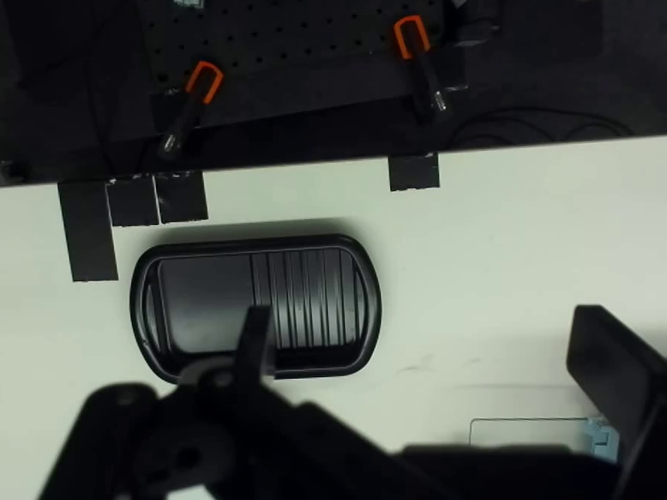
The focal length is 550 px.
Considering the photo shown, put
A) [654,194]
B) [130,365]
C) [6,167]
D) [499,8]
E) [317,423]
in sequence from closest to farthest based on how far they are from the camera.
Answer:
1. [317,423]
2. [499,8]
3. [654,194]
4. [130,365]
5. [6,167]

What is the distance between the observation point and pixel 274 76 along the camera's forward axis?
53.2 centimetres

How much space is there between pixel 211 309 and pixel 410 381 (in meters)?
0.233

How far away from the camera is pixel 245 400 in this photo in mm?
107

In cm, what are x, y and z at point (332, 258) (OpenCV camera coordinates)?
(-0.1, 0.9, 57.0)

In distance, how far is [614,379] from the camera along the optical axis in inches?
5.44

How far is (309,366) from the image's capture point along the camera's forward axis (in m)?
0.580

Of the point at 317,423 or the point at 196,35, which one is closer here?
the point at 317,423

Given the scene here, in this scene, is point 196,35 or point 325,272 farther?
point 325,272

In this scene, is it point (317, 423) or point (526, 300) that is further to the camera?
point (526, 300)

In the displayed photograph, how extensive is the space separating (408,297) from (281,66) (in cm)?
26.9

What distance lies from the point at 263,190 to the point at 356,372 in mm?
215

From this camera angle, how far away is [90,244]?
578mm

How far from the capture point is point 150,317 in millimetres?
578

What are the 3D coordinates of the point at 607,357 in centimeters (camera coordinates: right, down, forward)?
(6.9, 2.7, 14.1)

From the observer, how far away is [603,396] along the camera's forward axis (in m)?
0.143

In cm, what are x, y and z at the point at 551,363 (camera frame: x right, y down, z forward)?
(23.6, 12.4, 60.7)

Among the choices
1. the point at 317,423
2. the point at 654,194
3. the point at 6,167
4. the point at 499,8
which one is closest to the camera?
the point at 317,423

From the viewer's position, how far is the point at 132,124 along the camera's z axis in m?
0.545

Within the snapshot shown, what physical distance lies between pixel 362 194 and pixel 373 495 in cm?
49.6

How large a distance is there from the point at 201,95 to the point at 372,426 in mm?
402

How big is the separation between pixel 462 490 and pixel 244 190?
19.72 inches

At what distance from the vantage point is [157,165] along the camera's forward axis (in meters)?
0.580
